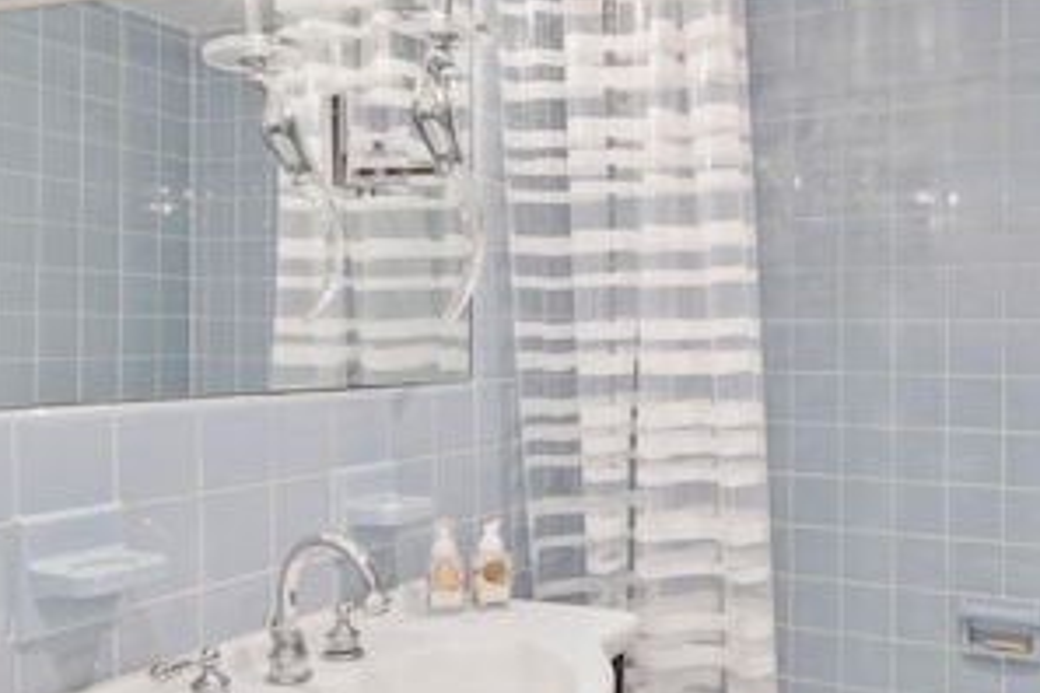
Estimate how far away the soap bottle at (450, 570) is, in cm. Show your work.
Opposite edges: (447, 520), (447, 611)
Actual span ≈ 14.0 cm
Span in the image = 611 - 520 = 91 px
Focal length ≈ 1080 px
Distance from the camera = focal length * actual span / span in the image = 1080 * 14.0 / 91 = 166.2 cm
